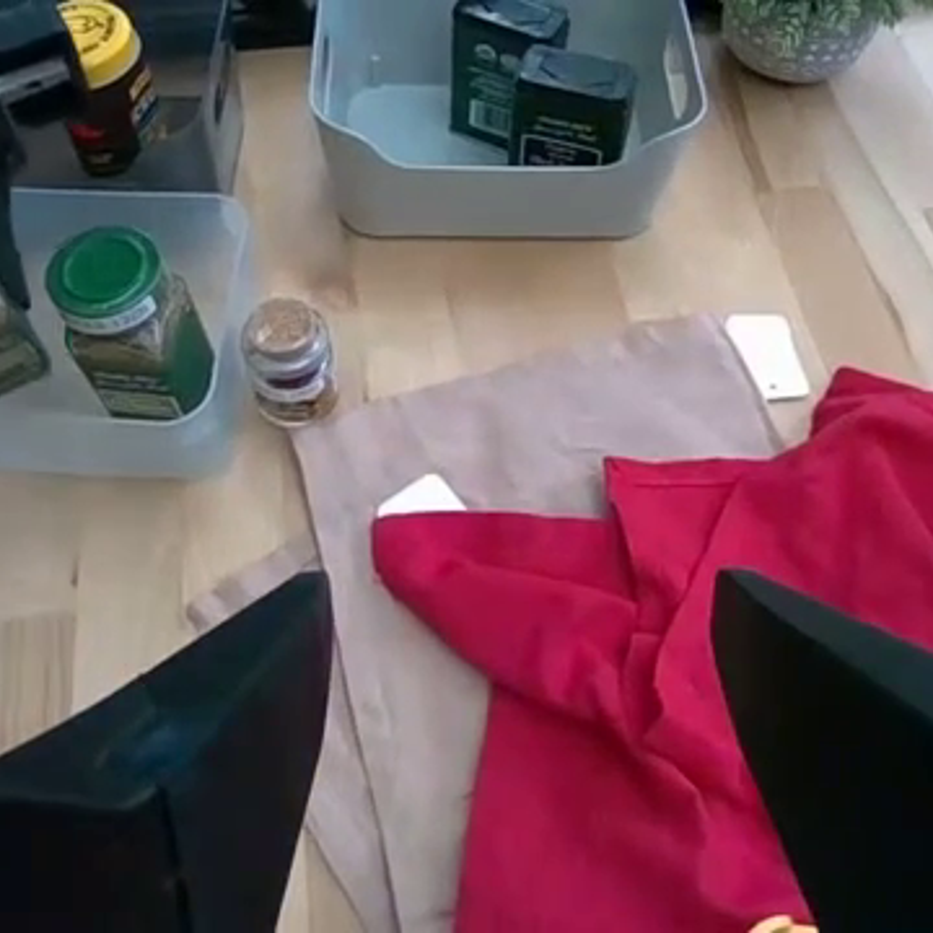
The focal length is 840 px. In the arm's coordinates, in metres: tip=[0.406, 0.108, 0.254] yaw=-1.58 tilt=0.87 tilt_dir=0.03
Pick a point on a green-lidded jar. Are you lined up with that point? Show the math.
Green-lidded jar: at (138, 340)
Going straight down, the gripper lands at: (497, 827)
Offset right in the image: about -0.137 m
Offset up in the image: about 0.167 m
Image right, in the arm's axes = (cos(yaw), sin(yaw)) = (cos(-1.58), sin(-1.58)) = (-0.009, -1.000)
Image up, in the arm's axes = (-sin(yaw), cos(yaw)) = (1.000, -0.009)
Move = offset right * image right + offset up * image up = -0.137 * (-0.009, -1.000) + 0.167 * (1.000, -0.009) = (0.168, 0.135) m
New position = tip + move = (0.406, 0.108) + (0.168, 0.135) = (0.574, 0.243) m
Length of the move = sqrt(0.168^2 + 0.135^2) = 0.216 m
Lined up (within 0.02 m)? 0.216 >= 0.02, so no
